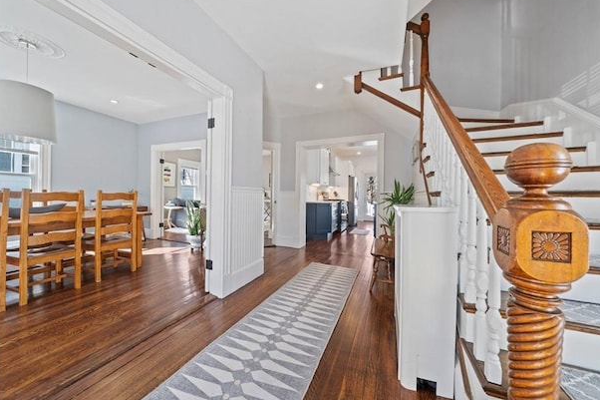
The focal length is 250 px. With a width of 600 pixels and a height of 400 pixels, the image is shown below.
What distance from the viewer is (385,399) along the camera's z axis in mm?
1227

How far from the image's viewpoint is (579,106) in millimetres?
1982

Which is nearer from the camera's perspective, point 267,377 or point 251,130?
point 267,377

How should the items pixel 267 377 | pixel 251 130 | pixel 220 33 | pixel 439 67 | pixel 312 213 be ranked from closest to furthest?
pixel 267 377 → pixel 220 33 → pixel 251 130 → pixel 439 67 → pixel 312 213

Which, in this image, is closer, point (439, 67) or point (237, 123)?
point (237, 123)

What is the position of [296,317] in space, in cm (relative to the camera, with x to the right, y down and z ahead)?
(-3, 93, 197)

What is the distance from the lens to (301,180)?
464cm

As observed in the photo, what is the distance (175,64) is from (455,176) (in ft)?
6.66

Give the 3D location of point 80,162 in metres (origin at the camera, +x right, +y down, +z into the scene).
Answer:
(-4.06, -0.70, 4.42)

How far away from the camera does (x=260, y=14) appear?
83.8 inches

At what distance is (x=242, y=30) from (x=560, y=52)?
2860mm

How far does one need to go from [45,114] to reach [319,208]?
4.37 metres

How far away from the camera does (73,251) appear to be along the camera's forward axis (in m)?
2.43

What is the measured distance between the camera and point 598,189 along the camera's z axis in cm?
156

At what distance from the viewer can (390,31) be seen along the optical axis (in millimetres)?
2354

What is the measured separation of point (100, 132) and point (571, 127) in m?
6.67

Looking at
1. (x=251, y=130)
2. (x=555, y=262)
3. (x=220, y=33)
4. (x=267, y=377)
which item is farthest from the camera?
(x=251, y=130)

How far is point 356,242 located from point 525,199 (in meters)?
4.91

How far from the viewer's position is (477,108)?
323 cm

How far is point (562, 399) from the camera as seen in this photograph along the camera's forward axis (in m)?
0.76

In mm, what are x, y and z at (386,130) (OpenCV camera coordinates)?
(1386, -1131, 4025)

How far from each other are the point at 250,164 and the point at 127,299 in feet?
5.78

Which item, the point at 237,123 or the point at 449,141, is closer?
the point at 449,141
